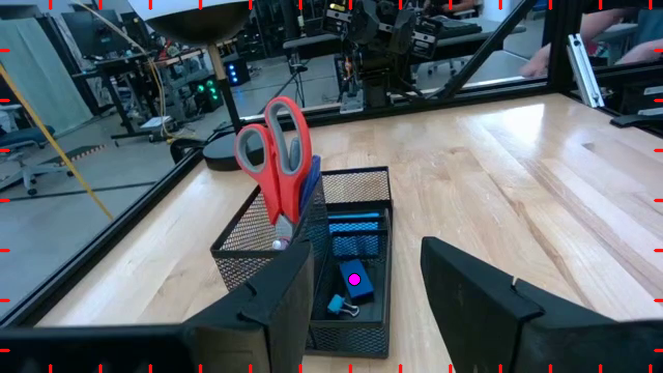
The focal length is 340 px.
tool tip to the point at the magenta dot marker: 20.4 centimetres
